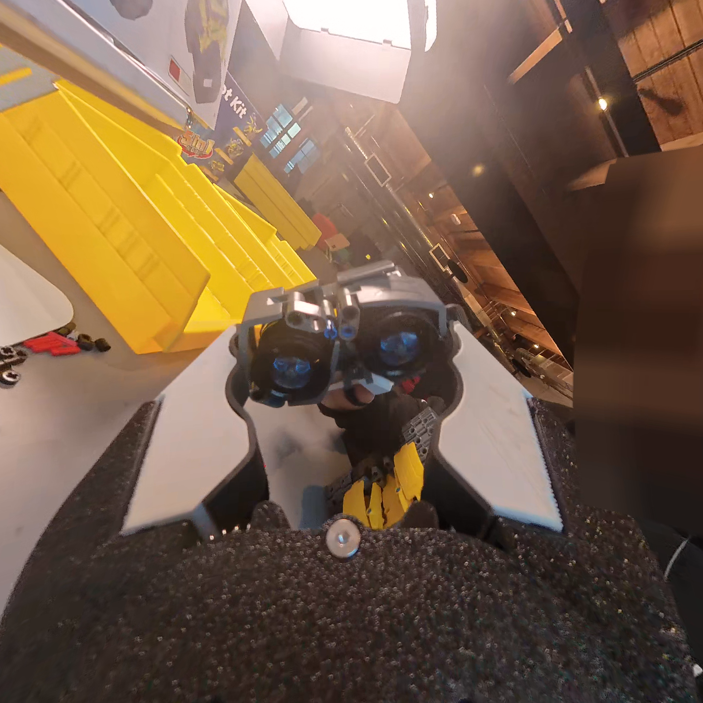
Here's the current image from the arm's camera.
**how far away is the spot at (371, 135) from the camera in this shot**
That's 192.5 inches.

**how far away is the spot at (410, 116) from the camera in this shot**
That's 133.8 inches.

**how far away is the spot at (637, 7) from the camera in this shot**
That's 80.5 inches.

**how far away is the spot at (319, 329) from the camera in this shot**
That's 4.2 inches.

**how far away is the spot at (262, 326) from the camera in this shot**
That's 4.4 inches.

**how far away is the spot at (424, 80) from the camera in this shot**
That's 125.9 inches.

